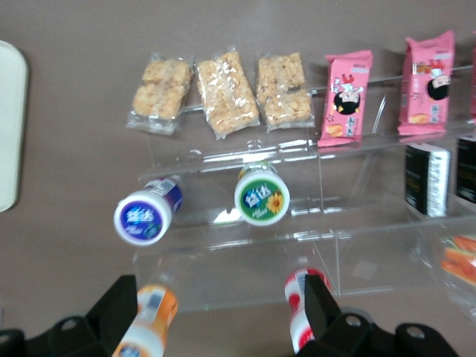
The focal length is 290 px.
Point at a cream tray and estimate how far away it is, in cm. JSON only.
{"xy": [9, 126], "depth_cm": 44.3}
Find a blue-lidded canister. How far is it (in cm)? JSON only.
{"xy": [145, 216], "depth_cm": 29.0}
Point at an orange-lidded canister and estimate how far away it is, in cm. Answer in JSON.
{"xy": [149, 323], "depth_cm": 27.2}
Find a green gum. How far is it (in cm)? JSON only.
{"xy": [262, 196], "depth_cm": 28.5}
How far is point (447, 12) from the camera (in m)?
0.397
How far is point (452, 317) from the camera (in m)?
0.496
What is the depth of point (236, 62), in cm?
39.0
